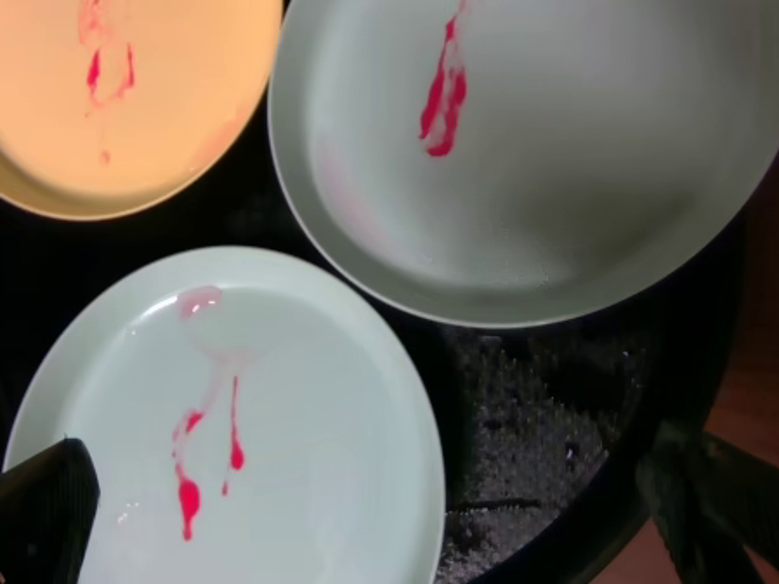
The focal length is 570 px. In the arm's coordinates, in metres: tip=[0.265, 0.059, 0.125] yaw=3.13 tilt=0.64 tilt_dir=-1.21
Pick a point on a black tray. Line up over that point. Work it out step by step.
Black tray: at (556, 394)
Where the gripper would land: (438, 418)
Error right in the image ≈ 0.041 m
Error up in the image ≈ 0.008 m
Image right, in the arm's axes = (cos(yaw), sin(yaw)) = (cos(3.13), sin(3.13)) = (-1.000, 0.012)
Image up, in the arm's axes = (-sin(yaw), cos(yaw)) = (-0.012, -1.000)
Move = error right × image right + error up × image up = 0.041 × (-1.000, 0.012) + 0.008 × (-0.012, -1.000) = (-0.041, -0.008) m
New position = tip + move = (0.265, 0.059) + (-0.041, -0.008) = (0.224, 0.051) m
Length of the move = √((-0.041)² + (-0.008)²) = 0.042 m
Lined up already (within 0.02 m)? 0.042 ≥ 0.02, so no
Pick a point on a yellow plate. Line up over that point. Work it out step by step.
Yellow plate: at (92, 61)
Where the gripper would land: (438, 418)
Error right in the image ≈ -0.158 m
Error up in the image ≈ 0.158 m
Image right, in the arm's axes = (cos(yaw), sin(yaw)) = (cos(3.13), sin(3.13)) = (-1.000, 0.012)
Image up, in the arm's axes = (-sin(yaw), cos(yaw)) = (-0.012, -1.000)
Move = error right × image right + error up × image up = -0.158 × (-1.000, 0.012) + 0.158 × (-0.012, -1.000) = (0.156, -0.160) m
New position = tip + move = (0.265, 0.059) + (0.156, -0.160) = (0.421, -0.101) m
Length of the move = √(0.156² + (-0.160)²) = 0.223 m
Lined up already (within 0.02 m)? 0.223 ≥ 0.02, so no
